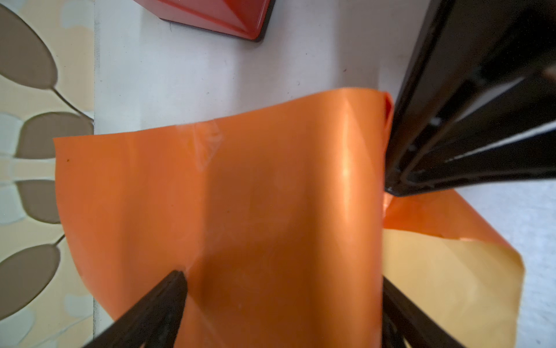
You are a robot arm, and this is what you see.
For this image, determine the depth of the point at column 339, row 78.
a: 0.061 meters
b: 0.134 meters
b
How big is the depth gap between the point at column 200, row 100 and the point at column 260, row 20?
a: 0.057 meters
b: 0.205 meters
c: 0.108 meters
a
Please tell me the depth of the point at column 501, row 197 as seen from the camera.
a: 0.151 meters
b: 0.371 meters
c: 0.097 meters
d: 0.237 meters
c
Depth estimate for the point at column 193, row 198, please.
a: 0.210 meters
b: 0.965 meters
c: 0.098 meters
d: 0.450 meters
c
